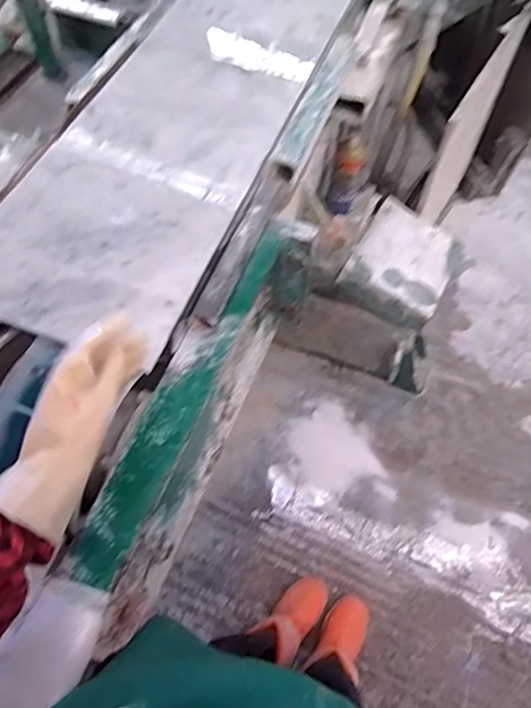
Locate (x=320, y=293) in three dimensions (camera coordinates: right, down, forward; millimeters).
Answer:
(126, -140, 1255)

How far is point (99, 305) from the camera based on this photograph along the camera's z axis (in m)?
0.663

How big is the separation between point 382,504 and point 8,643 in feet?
3.145

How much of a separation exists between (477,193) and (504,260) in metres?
0.256

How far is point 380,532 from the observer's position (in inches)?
50.11

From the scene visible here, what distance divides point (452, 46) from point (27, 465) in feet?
6.269

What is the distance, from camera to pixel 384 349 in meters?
1.338

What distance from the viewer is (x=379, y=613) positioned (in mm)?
1180

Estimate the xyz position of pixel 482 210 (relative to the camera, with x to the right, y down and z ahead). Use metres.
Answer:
(0.723, -0.477, 1.806)

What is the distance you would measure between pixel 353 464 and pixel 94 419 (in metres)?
0.971

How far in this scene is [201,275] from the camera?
0.702m

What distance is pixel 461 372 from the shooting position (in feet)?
4.902

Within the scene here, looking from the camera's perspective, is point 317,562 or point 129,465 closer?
point 129,465

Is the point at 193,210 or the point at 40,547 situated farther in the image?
the point at 193,210

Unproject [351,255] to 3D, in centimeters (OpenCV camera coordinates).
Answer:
(19.0, -21.8, 119.7)

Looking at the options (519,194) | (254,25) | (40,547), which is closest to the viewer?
(40,547)

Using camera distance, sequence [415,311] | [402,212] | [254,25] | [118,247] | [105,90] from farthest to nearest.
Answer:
[402,212]
[415,311]
[254,25]
[105,90]
[118,247]

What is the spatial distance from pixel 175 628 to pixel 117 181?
62.4cm

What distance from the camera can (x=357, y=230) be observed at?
4.098 feet

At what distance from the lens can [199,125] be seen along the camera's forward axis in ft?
2.763

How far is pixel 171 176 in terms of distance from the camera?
0.787 m

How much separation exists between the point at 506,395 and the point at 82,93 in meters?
1.233

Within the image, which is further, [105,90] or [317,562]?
[317,562]
